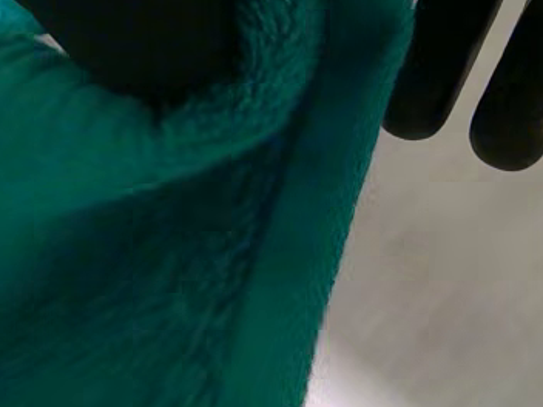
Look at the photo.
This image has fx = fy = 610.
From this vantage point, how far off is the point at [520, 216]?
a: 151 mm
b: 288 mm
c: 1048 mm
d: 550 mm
d
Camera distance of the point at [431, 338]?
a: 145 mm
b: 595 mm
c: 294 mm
b
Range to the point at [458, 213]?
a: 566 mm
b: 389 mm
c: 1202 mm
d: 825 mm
a
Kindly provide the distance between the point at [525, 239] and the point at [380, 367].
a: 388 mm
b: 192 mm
b
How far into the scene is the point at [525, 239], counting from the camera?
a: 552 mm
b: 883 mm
a
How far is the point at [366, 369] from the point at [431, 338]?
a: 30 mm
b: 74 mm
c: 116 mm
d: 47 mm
b
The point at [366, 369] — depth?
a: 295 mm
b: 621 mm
b
